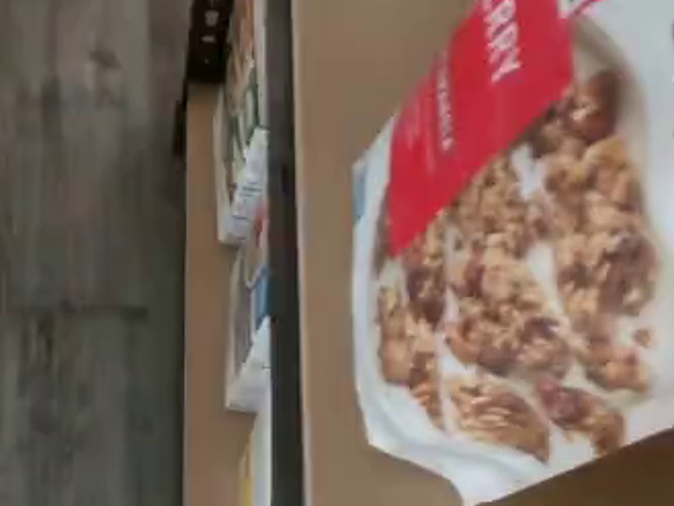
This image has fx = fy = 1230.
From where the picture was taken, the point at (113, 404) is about 110.1 cm away.
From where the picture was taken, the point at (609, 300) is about 26.1 cm away.
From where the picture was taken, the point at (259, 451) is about 88.4 cm away.
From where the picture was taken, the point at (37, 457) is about 106.5 cm away.
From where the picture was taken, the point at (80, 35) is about 127.8 cm away.
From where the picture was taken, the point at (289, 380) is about 39.6 cm away.
